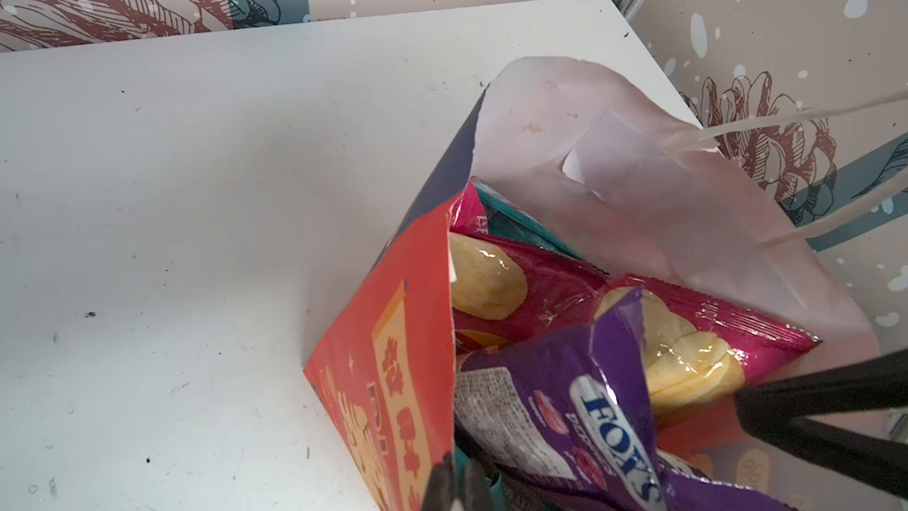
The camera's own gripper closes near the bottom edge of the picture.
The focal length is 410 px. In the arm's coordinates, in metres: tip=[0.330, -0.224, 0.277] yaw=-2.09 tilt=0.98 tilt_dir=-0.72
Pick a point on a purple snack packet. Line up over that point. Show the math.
Purple snack packet: at (554, 410)
Where the gripper would land: (409, 483)
Gap right in the picture ≈ 0.045 m
Gap up in the picture ≈ 0.020 m
Picture right, in the arm's axes = (cos(yaw), sin(yaw)) = (cos(-2.09), sin(-2.09)) = (-0.496, -0.868)
Picture up, in the arm's axes = (-sin(yaw), cos(yaw)) = (0.868, -0.496)
Move = gap right * picture right + gap up * picture up = 0.045 * (-0.496, -0.868) + 0.020 * (0.868, -0.496) = (-0.005, -0.049) m
Target = tip + move = (0.330, -0.224) + (-0.005, -0.049) = (0.325, -0.273) m
Length of the move = sqrt((-0.005)^2 + (-0.049)^2) = 0.049 m
Already lined up (within 0.02 m)? 0.049 >= 0.02, so no
